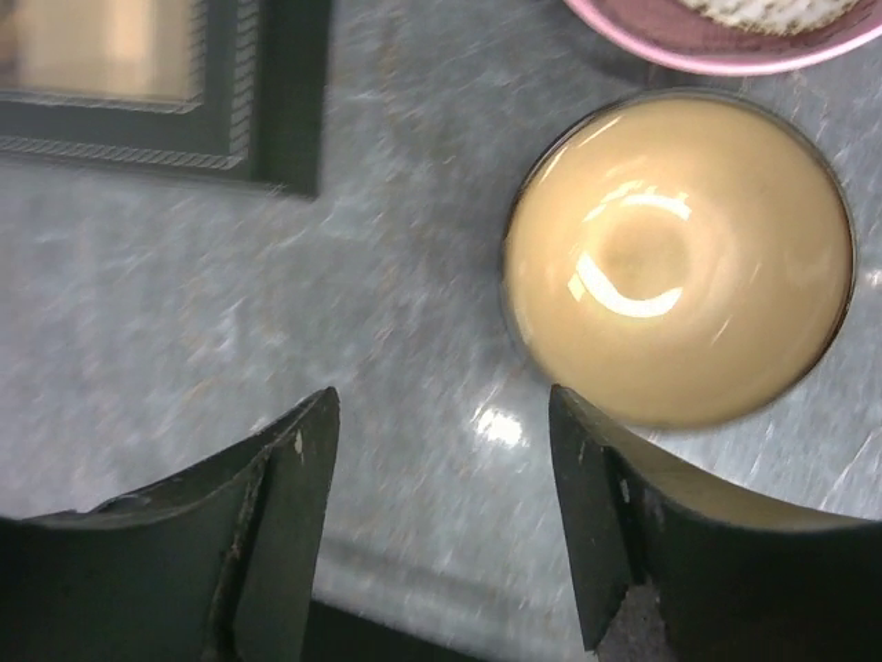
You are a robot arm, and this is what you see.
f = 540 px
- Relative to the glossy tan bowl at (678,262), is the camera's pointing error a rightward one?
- No
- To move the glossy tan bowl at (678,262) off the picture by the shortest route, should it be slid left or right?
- Right
